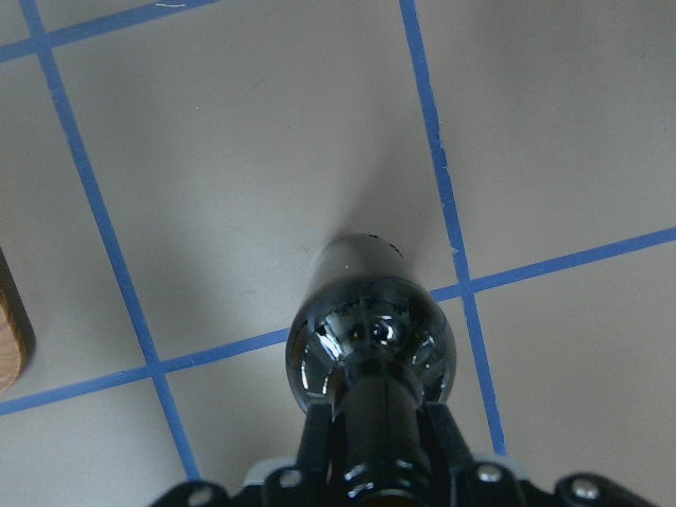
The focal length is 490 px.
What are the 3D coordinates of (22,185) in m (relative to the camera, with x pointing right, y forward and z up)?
(-0.224, 0.345, 0.048)

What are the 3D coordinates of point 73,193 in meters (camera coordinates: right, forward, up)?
(-0.188, 0.346, 0.042)

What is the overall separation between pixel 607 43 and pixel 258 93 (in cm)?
24.1

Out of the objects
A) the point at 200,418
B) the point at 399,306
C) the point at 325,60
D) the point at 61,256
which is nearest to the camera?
the point at 399,306

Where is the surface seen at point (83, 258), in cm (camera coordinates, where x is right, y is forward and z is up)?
(-18.5, 35.5, -0.3)

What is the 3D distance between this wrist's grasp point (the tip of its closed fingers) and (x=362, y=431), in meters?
0.028

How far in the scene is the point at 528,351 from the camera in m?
0.375

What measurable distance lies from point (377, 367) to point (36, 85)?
1.027 ft

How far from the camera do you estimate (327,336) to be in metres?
0.194

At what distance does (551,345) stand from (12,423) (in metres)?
0.420

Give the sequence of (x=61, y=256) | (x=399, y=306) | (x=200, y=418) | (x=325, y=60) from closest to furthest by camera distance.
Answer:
(x=399, y=306) → (x=325, y=60) → (x=61, y=256) → (x=200, y=418)

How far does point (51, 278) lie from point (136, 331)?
0.236 feet

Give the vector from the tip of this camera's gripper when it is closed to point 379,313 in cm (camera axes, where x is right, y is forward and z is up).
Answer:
(0.4, 3.5, 3.4)

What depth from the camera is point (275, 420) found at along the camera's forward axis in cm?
38.2

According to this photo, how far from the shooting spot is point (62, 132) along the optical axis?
0.338 metres

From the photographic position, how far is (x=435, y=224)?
35.5 cm

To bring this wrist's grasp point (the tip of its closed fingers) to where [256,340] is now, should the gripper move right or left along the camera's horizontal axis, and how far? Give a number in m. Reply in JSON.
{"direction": "left", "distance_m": 0.075}

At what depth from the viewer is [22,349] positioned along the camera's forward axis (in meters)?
0.366

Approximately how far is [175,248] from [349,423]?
25.2cm

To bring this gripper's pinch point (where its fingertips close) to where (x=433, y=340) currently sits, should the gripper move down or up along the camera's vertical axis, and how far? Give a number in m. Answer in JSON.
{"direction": "up", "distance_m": 0.023}

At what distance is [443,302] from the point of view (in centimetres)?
36.6

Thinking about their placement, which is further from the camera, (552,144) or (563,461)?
(563,461)

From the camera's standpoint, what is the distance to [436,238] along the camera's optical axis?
1.172ft

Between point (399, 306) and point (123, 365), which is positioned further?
point (123, 365)

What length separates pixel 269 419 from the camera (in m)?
0.382

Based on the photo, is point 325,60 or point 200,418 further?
point 200,418

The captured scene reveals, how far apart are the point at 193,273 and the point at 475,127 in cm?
22.7
